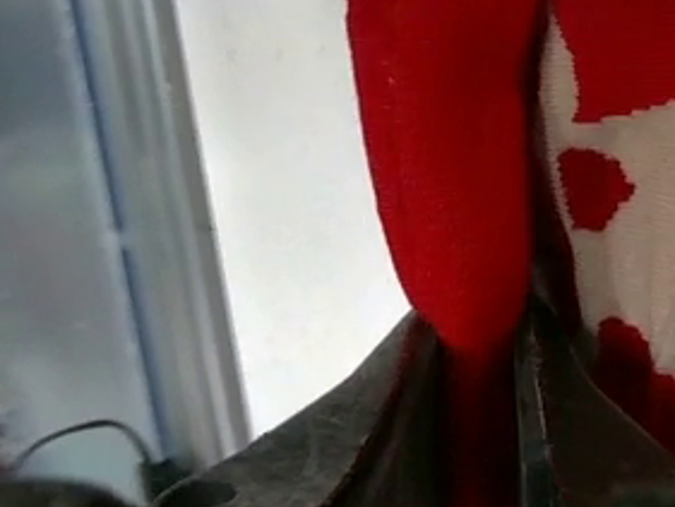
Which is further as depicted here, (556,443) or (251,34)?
(251,34)

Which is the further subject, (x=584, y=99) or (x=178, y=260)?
(x=178, y=260)

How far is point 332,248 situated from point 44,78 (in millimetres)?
228

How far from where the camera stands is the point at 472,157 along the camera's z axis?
0.12m

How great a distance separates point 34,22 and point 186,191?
14.6 cm

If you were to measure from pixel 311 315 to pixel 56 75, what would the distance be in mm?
197

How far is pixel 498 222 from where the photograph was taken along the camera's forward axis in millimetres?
126

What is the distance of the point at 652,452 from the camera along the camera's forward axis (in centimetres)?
8.5

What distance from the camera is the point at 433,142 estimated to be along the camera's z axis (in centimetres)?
12.5

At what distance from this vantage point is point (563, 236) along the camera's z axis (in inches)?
5.05

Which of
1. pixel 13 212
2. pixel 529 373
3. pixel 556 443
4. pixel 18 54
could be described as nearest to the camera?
pixel 556 443

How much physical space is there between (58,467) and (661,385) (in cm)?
53.3

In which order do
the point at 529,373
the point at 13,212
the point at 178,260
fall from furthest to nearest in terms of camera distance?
1. the point at 13,212
2. the point at 178,260
3. the point at 529,373

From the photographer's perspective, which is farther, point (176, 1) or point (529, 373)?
point (176, 1)

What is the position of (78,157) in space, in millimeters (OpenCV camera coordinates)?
(-96, -37, 381)

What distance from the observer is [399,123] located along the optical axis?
0.412 ft

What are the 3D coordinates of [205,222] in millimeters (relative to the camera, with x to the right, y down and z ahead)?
(-38, -10, 290)

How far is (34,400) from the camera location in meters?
0.62

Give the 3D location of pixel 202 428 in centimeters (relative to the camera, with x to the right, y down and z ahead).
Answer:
(-4.4, 5.9, 33.6)

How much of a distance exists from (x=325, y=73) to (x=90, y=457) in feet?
1.17

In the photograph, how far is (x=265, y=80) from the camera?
232 mm

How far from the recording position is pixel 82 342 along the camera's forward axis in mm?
460

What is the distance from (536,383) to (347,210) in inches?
4.29
